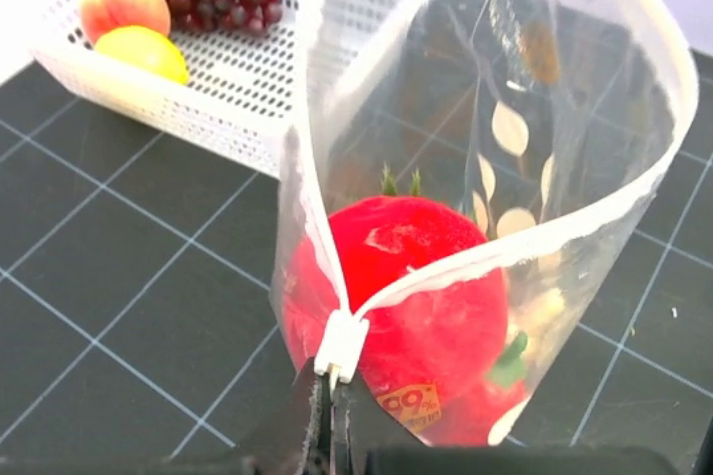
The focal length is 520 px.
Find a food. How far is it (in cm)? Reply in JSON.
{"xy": [106, 9], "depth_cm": 46.6}
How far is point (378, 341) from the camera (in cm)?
13.9
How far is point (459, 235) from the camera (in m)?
0.16
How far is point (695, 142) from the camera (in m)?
0.46
